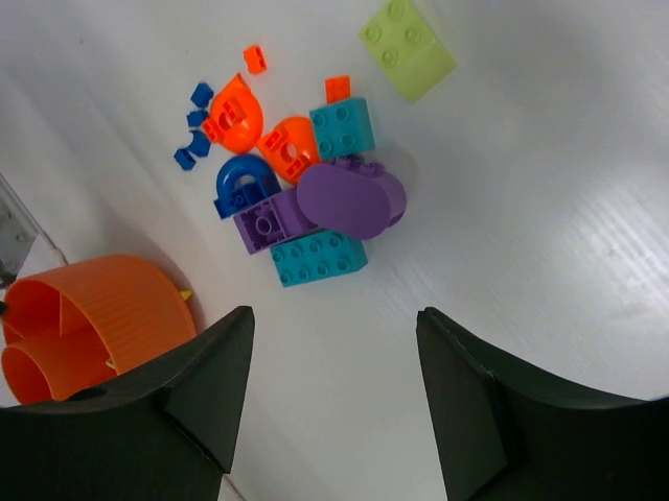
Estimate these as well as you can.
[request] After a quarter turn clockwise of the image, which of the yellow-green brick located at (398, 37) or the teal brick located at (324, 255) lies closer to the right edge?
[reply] the yellow-green brick
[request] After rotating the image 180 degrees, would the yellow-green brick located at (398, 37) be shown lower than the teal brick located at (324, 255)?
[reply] yes
